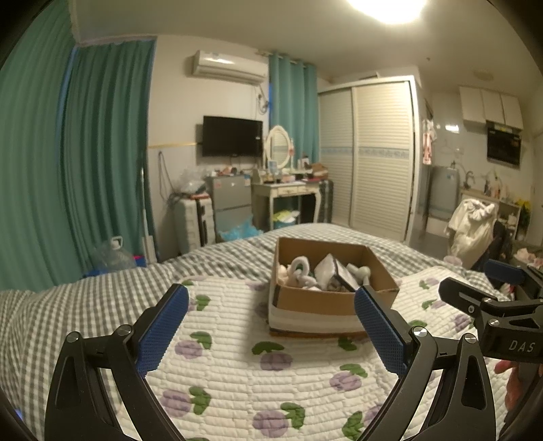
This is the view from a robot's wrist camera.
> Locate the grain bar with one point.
Not in view.
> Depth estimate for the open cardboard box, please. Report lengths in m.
0.288 m.
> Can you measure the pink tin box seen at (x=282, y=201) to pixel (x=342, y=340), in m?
Not in this picture.
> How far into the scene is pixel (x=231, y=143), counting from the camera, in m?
2.067 m.
